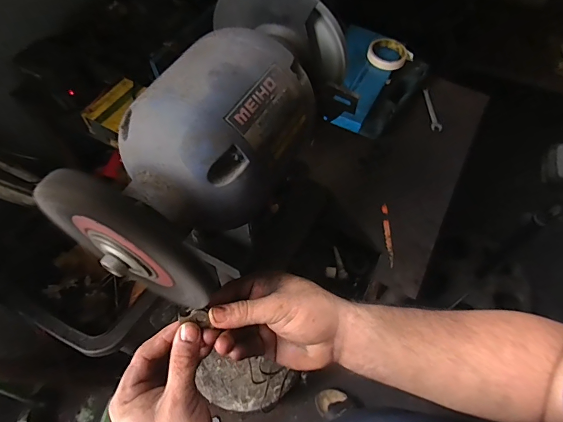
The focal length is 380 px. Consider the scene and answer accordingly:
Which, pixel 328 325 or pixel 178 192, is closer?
pixel 178 192

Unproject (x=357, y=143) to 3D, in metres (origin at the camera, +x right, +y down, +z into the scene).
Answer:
(0.175, -0.157, 0.869)

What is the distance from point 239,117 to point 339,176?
1.814 feet

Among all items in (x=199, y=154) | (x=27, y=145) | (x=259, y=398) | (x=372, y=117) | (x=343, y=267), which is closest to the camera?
(x=199, y=154)

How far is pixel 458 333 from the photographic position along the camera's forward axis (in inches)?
13.20

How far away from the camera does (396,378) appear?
0.336 meters

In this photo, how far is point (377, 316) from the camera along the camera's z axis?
330mm

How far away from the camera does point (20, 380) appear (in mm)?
1177

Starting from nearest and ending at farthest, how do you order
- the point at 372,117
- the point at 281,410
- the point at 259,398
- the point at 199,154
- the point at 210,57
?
the point at 199,154 < the point at 210,57 < the point at 372,117 < the point at 259,398 < the point at 281,410

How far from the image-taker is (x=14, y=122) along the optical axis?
100.1 centimetres

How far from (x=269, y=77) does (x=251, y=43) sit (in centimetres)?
3.7

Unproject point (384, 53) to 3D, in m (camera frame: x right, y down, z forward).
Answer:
(0.261, -0.398, 0.949)

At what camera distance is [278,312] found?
31.8 cm

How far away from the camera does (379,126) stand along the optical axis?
2.845 feet

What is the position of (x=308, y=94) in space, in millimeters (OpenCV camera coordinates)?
(24, -106, 343)

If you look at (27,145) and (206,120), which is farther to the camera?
(27,145)

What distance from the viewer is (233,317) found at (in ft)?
1.044

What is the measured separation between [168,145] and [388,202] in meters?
0.632

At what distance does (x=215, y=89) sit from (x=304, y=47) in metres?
0.144

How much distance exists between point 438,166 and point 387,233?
22.8 centimetres

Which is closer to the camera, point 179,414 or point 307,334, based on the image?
point 179,414

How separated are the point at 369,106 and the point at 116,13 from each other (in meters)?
0.718

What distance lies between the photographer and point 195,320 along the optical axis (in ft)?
1.044
